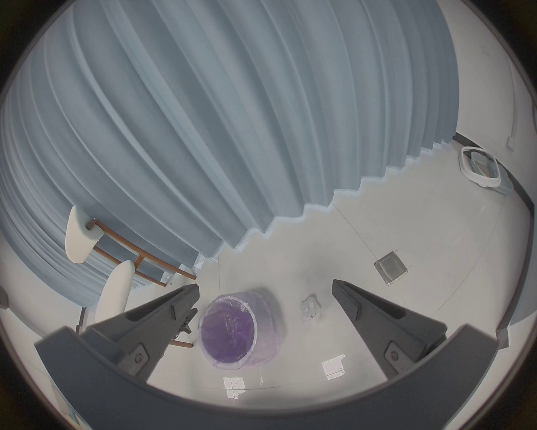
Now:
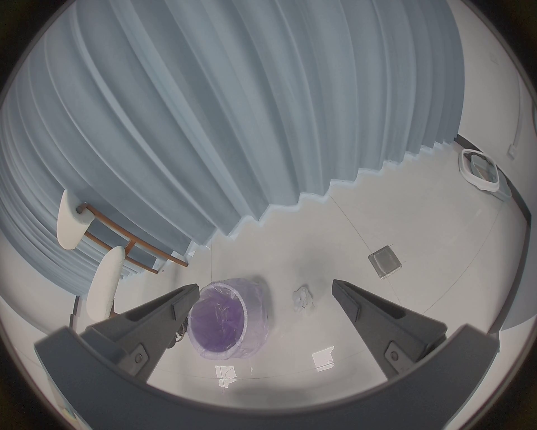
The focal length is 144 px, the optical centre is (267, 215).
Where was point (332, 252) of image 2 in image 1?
[338, 261]
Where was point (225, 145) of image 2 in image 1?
[230, 162]
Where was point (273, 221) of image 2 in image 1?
[278, 232]
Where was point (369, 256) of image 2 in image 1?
[375, 263]
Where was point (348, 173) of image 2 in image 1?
[351, 181]
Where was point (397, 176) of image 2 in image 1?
[398, 181]
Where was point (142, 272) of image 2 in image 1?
[150, 285]
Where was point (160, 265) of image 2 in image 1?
[168, 278]
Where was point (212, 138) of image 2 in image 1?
[217, 156]
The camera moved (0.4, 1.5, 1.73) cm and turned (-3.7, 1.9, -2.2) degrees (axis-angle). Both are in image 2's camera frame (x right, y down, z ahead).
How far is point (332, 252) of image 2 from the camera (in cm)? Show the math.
Same point in image 1: (338, 261)
Lens distortion: too large to triangulate
Depth ≈ 60.9 cm
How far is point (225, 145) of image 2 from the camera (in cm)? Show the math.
Same point in image 1: (230, 162)
Lens distortion: small
Corrected for the turn = (230, 162) rotated by (3.7, -1.9, 2.2) degrees = (226, 149)
Disparity in y = 149 - 145 = 4 px, too small to triangulate
Depth ≈ 52.4 cm
